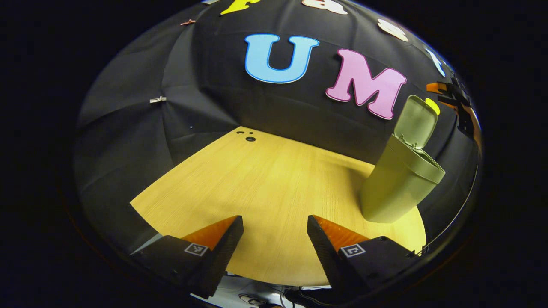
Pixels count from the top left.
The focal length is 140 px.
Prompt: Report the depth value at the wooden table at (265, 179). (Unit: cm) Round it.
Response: Maybe 47 centimeters.

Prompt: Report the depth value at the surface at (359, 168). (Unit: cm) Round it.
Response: Maybe 67 centimeters.

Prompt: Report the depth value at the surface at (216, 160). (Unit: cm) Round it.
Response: Maybe 51 centimeters.

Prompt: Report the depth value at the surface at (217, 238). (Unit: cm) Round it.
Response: Maybe 9 centimeters.

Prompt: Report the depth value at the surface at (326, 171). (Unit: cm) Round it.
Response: Maybe 59 centimeters.

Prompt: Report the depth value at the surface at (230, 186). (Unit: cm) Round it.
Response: Maybe 41 centimeters.

